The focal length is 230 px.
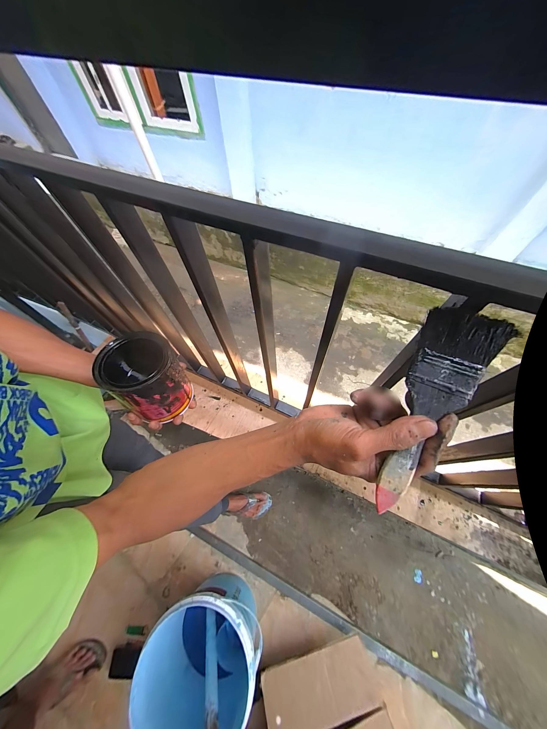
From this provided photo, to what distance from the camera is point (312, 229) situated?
0.659 ft

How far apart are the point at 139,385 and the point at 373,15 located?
355mm

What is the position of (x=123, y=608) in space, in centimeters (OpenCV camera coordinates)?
(-60.8, 99.1, 93.9)

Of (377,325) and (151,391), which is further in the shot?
(377,325)

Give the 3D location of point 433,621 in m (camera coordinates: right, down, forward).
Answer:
(0.616, 0.986, 0.888)

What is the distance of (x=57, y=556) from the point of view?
19.5 centimetres

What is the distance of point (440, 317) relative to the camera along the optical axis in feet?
0.633

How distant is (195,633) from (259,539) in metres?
0.362

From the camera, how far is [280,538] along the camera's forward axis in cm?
102.4

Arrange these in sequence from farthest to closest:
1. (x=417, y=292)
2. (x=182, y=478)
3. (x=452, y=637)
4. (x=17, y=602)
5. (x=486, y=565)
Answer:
1. (x=417, y=292)
2. (x=486, y=565)
3. (x=452, y=637)
4. (x=182, y=478)
5. (x=17, y=602)

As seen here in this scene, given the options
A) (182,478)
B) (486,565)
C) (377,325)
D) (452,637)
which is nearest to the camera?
(182,478)

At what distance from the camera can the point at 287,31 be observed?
0.370 ft

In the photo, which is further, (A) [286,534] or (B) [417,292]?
(B) [417,292]

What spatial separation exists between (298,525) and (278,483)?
191 mm

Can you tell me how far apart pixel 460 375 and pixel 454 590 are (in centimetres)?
131.2

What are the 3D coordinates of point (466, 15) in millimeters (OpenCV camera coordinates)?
(74, -134, 89)

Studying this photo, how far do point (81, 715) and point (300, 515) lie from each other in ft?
3.267

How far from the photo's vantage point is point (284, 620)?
860 millimetres

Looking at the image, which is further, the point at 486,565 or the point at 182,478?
the point at 486,565

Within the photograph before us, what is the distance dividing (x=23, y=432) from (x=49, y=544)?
0.180 metres

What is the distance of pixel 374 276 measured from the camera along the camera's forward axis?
1.472 meters

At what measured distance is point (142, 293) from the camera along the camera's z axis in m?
0.490

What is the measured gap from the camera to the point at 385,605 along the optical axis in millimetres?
901
